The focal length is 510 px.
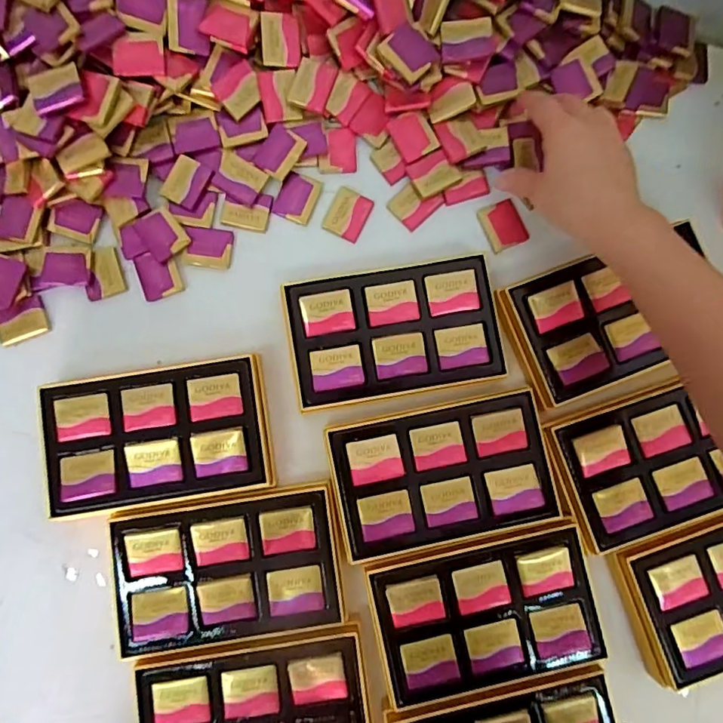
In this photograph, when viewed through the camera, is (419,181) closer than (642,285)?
No

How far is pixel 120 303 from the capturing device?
16.44 inches

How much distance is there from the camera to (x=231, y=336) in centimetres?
42.6

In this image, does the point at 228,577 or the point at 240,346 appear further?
the point at 240,346

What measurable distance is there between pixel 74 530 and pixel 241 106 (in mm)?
372

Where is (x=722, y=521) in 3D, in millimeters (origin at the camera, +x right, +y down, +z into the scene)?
(264, 117, 370)

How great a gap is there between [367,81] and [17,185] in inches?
11.81

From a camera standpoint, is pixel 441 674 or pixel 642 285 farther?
pixel 441 674

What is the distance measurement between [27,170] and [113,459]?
0.789 ft

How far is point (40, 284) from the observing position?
0.414 metres

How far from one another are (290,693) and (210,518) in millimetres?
139

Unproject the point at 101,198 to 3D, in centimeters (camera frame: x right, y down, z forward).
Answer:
(-21.4, -13.5, 41.7)

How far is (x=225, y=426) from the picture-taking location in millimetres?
380

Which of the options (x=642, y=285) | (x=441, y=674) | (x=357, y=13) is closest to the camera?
(x=642, y=285)

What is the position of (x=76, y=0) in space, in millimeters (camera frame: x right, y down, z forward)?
(-220, -278, 389)

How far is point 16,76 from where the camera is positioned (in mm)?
407

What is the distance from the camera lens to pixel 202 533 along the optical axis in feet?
1.211

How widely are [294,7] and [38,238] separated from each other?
0.933 ft

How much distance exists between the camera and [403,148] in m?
0.432

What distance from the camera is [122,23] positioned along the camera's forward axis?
1.304 feet

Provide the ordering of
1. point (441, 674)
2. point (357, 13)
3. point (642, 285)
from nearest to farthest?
point (642, 285) → point (441, 674) → point (357, 13)

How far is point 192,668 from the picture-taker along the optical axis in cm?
36.8

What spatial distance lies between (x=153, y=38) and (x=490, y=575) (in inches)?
19.30
